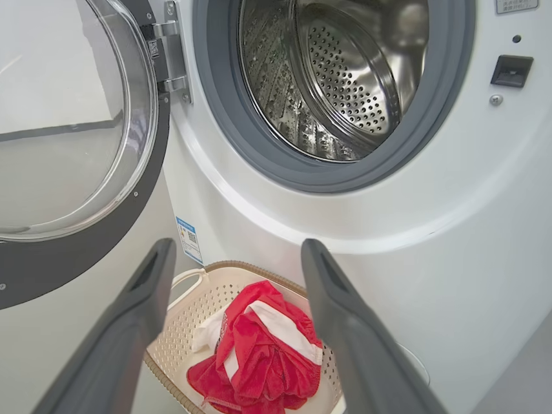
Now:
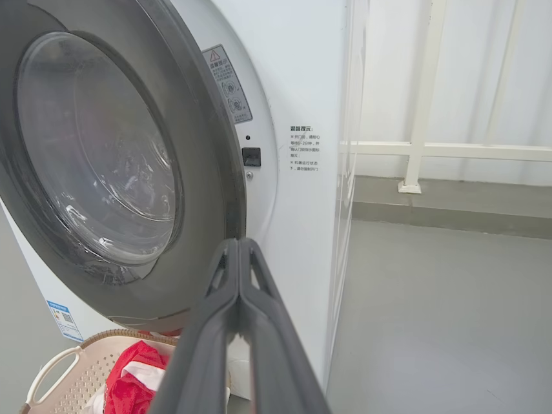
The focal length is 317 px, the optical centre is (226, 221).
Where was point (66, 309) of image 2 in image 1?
[192, 229]
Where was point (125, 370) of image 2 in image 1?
[250, 307]
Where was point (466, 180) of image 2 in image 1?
out of view
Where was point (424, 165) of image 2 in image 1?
out of view
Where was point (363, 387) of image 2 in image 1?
[519, 407]
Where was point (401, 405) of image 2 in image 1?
out of view
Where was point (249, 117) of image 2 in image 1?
[533, 4]
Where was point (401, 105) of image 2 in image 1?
out of view
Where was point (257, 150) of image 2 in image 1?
[525, 61]
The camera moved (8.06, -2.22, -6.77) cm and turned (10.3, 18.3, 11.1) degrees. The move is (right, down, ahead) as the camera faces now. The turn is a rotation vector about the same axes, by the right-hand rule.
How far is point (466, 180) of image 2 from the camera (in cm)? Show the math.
In image 1: out of view, so can't triangulate
Depth ≈ 119.8 cm
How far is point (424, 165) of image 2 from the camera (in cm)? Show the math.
In image 1: out of view, so can't triangulate
Depth ≈ 122.8 cm
